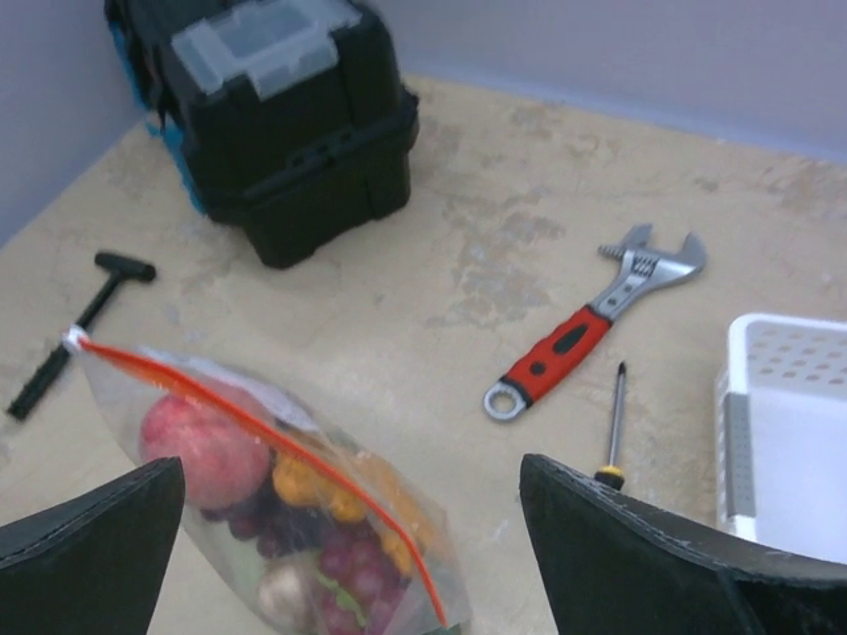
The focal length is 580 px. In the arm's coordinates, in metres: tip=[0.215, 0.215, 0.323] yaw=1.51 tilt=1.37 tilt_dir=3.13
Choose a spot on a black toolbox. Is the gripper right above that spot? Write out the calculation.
Black toolbox: pixel (266, 73)
Where the gripper would land: (419, 602)
Error right in the picture ≈ -0.083 m
Error up in the picture ≈ 0.359 m
Picture right, in the arm's axes = (cos(yaw), sin(yaw)) = (cos(1.51), sin(1.51)) = (0.061, 0.998)
Picture up, in the arm's axes = (-sin(yaw), cos(yaw)) = (-0.998, 0.061)
Move = error right × picture right + error up × picture up = -0.083 × (0.061, 0.998) + 0.359 × (-0.998, 0.061) = (-0.363, -0.061) m
Target = tip + move = (0.215, 0.215) + (-0.363, -0.061) = (-0.148, 0.154) m
Length of the move = √((-0.363)² + (-0.061)²) = 0.368 m
Lined up (within 0.02 m)? 0.368 ≥ 0.02, so no
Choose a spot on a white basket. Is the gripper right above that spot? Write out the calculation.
White basket: pixel (811, 390)
Where the gripper would land: (419, 602)
Error right in the picture ≈ 0.295 m
Error up in the picture ≈ 0.151 m
Picture right, in the arm's axes = (cos(yaw), sin(yaw)) = (cos(1.51), sin(1.51)) = (0.061, 0.998)
Picture up, in the arm's axes = (-sin(yaw), cos(yaw)) = (-0.998, 0.061)
Move = error right × picture right + error up × picture up = 0.295 × (0.061, 0.998) + 0.151 × (-0.998, 0.061) = (-0.133, 0.304) m
Target = tip + move = (0.215, 0.215) + (-0.133, 0.304) = (0.082, 0.519) m
Length of the move = √((-0.133)² + 0.304²) = 0.332 m
Lined up (within 0.02 m)? 0.332 ≥ 0.02, so no
